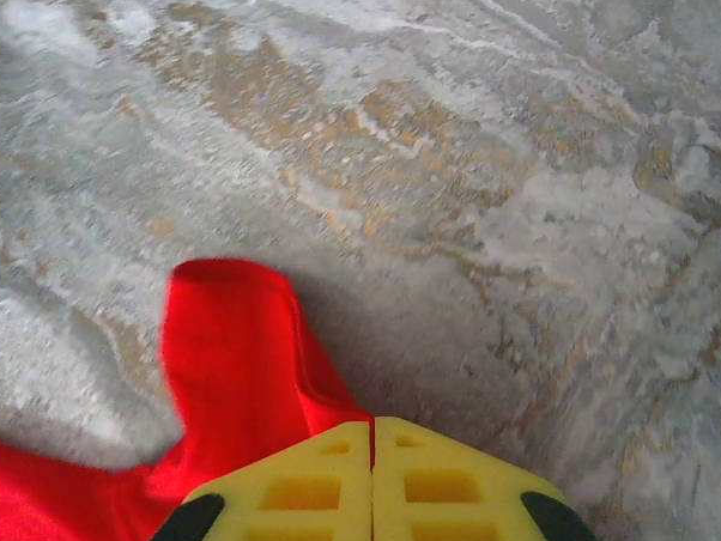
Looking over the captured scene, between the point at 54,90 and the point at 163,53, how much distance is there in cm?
4.2

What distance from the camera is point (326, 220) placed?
0.138 metres

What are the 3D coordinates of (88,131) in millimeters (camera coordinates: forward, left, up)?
(152, 89, 45)

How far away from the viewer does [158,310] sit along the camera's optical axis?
0.499ft

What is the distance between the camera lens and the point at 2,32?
155mm

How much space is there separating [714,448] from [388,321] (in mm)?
92

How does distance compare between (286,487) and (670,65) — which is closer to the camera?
(286,487)

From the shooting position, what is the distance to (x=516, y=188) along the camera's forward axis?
12.5 centimetres

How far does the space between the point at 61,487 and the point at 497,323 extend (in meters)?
0.149

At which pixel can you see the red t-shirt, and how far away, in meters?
(235, 351), 0.139 meters

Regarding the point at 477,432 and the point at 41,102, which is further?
the point at 41,102

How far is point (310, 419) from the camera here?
125 mm

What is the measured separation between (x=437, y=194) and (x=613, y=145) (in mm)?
47

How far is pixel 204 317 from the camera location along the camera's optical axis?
0.462 feet

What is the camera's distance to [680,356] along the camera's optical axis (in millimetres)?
120

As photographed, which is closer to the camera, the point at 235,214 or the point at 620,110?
the point at 620,110

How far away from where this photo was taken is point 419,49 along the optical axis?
0.128 m

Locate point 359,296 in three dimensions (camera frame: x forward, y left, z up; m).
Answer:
(0.137, 0.000, -0.008)
